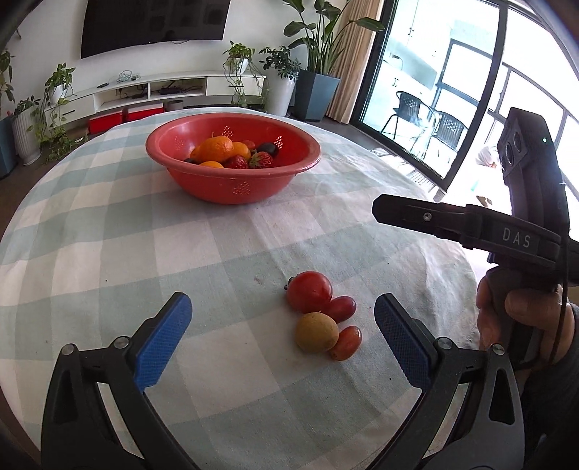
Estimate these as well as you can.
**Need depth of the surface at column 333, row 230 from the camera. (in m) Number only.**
0.229

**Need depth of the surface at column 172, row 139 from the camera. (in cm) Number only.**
23.8

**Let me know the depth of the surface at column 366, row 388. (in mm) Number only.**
118

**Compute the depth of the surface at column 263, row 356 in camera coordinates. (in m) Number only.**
0.129

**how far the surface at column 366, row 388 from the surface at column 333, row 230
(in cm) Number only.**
15.6

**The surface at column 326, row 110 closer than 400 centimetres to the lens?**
Yes.

